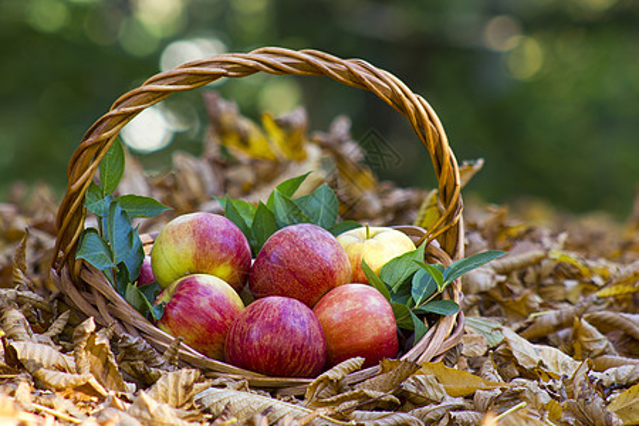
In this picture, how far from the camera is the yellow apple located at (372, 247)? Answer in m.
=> approximately 0.749 m
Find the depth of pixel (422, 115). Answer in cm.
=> approximately 69.9 cm
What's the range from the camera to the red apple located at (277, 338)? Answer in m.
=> approximately 0.656 m
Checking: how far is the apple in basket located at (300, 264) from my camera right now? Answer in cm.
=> approximately 70.8 cm
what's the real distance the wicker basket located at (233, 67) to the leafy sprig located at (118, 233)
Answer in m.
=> approximately 0.159 m
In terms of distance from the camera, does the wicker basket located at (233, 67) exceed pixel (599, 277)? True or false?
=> false
